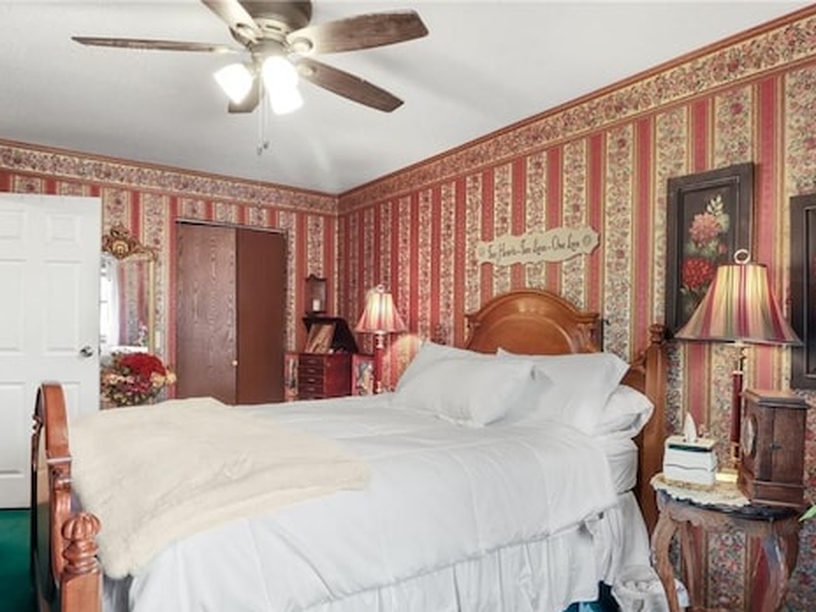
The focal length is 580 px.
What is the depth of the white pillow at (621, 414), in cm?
255.3
